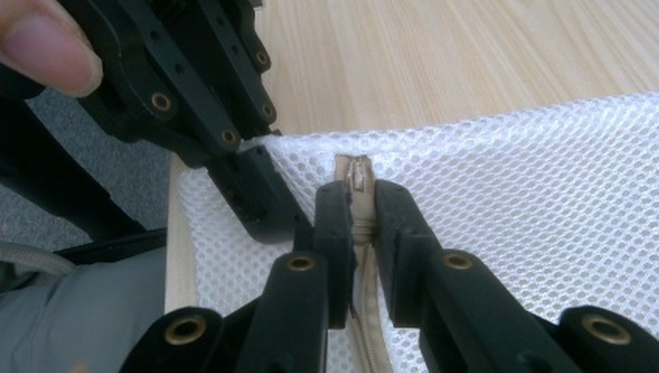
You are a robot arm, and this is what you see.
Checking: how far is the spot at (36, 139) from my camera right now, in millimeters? 252 millimeters.
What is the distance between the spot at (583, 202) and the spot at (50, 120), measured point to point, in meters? 1.143 meters.
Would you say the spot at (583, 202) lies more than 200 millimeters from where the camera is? No.
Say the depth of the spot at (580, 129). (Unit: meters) 0.162 meters.
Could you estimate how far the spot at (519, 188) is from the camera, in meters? 0.155 meters.
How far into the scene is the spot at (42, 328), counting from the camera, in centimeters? 20.7 centimeters.
